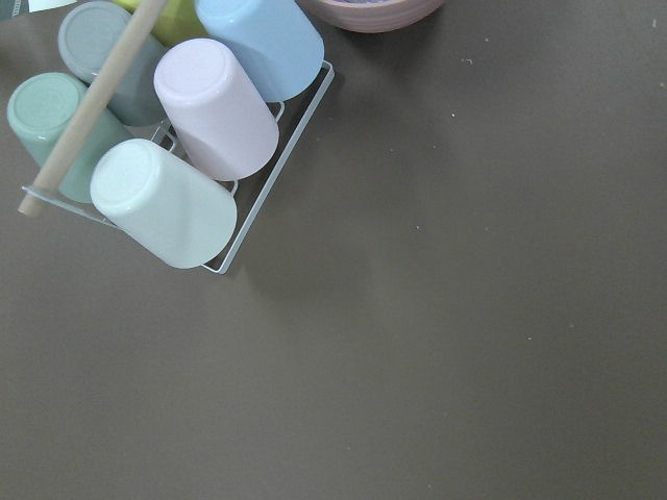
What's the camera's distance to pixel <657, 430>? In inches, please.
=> Depth: 15.2 inches.
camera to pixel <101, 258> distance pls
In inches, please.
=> I'd say 19.2 inches.
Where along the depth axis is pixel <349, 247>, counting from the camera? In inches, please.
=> The camera is 17.7 inches from pixel <349, 247>.
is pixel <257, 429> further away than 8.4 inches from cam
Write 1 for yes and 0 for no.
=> 1
